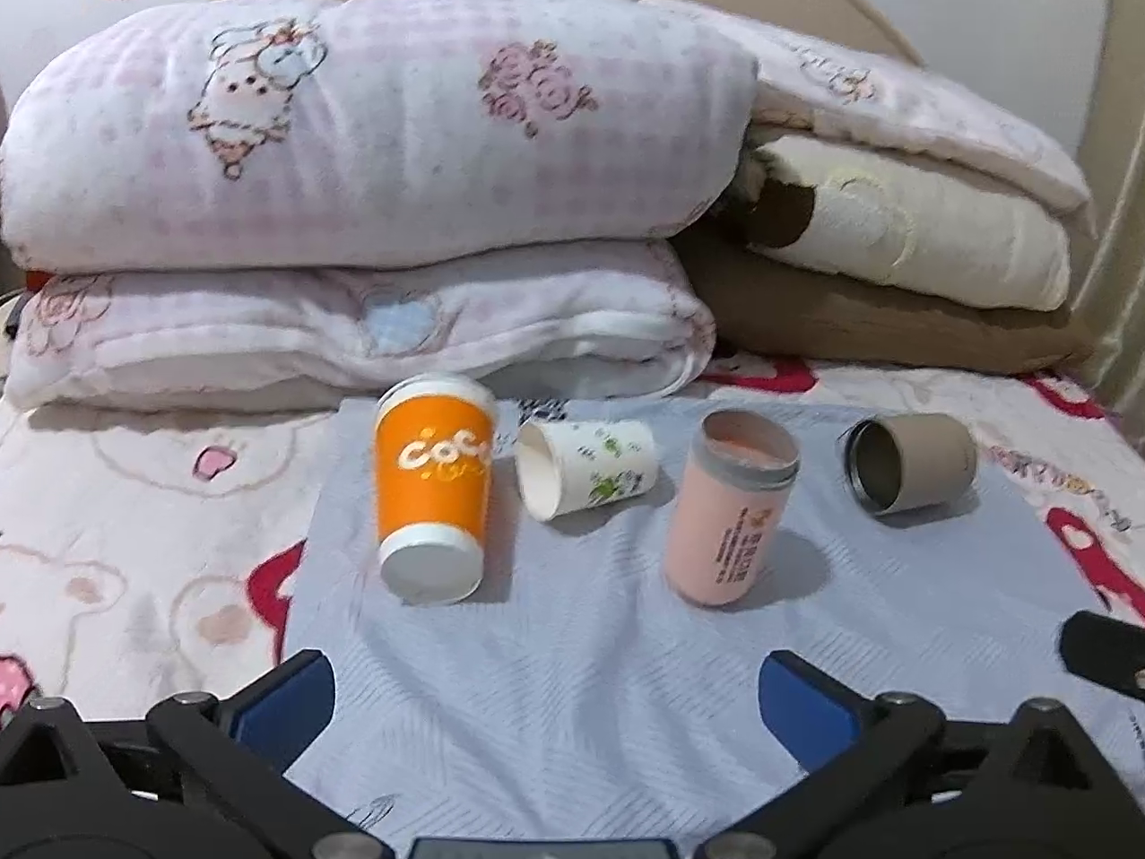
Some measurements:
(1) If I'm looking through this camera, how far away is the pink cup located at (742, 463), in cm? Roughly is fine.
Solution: 33 centimetres.
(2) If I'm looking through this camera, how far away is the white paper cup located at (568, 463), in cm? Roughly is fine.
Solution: 41 centimetres.
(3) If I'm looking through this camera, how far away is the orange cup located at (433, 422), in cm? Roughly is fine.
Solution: 41 centimetres.
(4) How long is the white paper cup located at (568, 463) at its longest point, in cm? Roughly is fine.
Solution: 10 centimetres.
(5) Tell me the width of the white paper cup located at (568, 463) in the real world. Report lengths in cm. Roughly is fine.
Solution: 6 centimetres.
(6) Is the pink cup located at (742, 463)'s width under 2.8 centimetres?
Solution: No.
